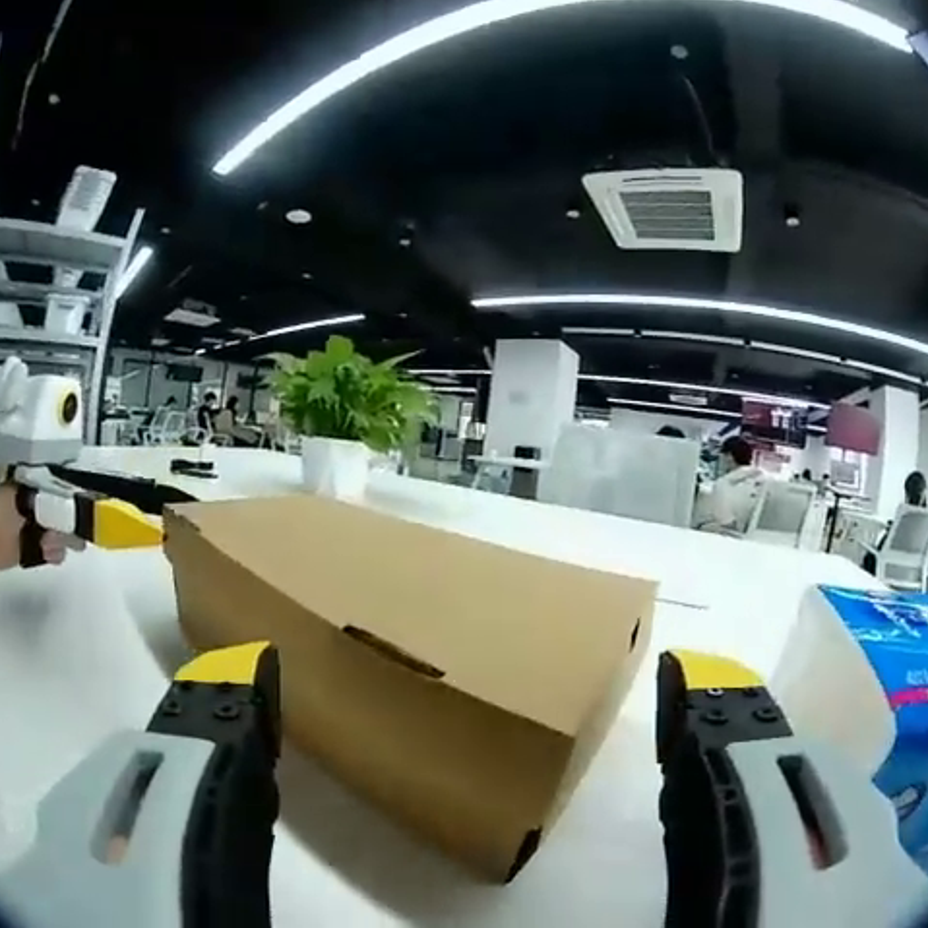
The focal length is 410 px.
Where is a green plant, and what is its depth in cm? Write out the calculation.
Pixel: (334, 394)
Edges: (341, 439), (358, 355)
Size in the image = sqrt((358 - 341)^2 + (439 - 355)^2) = 86 px
Physical size: about 17.1 cm
Depth = focal length * physical size / size in the image = 410 * 17.1 / 86 = 81.5 cm
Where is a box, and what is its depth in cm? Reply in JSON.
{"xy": [458, 671], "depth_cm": 10.1}
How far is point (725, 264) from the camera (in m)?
2.571
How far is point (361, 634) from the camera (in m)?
0.117
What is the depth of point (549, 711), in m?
0.085
